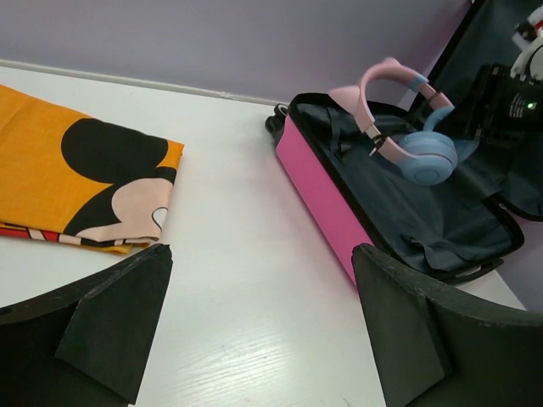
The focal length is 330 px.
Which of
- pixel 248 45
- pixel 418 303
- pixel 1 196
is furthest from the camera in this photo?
pixel 248 45

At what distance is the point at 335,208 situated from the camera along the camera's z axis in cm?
52.7

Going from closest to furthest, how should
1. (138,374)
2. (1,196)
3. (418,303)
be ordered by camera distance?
1. (418,303)
2. (138,374)
3. (1,196)

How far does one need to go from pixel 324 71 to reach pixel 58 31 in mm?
559

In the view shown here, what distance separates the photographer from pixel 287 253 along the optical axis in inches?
20.58

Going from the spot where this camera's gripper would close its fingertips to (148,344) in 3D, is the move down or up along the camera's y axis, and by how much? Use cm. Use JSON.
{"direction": "down", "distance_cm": 3.5}

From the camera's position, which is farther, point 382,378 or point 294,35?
point 294,35

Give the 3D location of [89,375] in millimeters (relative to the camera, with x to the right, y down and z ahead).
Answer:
(-47, 43, 84)

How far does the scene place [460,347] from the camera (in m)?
0.064

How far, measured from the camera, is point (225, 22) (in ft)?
2.097

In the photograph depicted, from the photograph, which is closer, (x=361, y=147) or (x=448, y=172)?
(x=448, y=172)

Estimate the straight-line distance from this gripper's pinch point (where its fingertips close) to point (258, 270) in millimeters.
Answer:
341

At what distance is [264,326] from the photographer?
0.432 m

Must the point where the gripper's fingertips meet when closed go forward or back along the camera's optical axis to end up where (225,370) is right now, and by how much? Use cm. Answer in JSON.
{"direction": "forward", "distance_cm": 22.8}

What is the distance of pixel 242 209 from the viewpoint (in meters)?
0.542

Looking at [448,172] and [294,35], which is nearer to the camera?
[448,172]

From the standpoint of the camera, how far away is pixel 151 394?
333mm

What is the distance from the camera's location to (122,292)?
10.2 centimetres

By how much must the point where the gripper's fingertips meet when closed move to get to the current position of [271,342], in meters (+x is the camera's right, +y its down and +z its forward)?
(0.003, 0.155, 0.273)

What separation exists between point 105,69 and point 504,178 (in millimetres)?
856

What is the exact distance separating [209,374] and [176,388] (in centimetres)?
3.7

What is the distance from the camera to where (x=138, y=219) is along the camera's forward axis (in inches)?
16.35

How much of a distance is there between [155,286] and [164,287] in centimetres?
1.3

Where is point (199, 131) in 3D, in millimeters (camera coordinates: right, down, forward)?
(-139, -144, 622)

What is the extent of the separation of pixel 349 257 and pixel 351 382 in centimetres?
17.8

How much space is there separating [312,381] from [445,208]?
0.532 m

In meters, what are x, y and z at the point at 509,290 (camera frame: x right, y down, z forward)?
(0.516, 0.180, 0.719)
